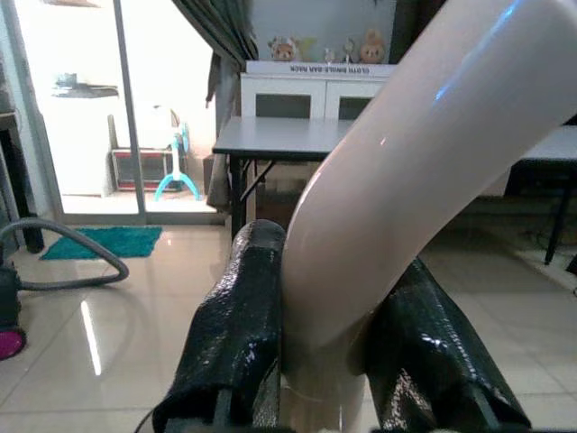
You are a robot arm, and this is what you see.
> How far is the spot at (371,298) from me, looking through this camera?
A) 63 millimetres B) 38 millimetres C) 105 millimetres
A) 63 millimetres
> Okay, the spot at (524,53) versus the spot at (355,403): which one's closer to the camera?
A) the spot at (524,53) B) the spot at (355,403)
A) the spot at (524,53)
> Need the farther of the spot at (325,259) and the spot at (57,411) from the camera.
A) the spot at (325,259) B) the spot at (57,411)
B) the spot at (57,411)
> Depth estimate for the spot at (315,395), please.
A) 158 millimetres B) 108 millimetres C) 75 millimetres
C) 75 millimetres
> Please tell me the depth of the spot at (368,287) as seen from the camera.
A) 124 millimetres B) 62 millimetres
B) 62 millimetres
> What is the true 3D distance from the spot at (355,403) to the spot at (315,395)?
13 millimetres
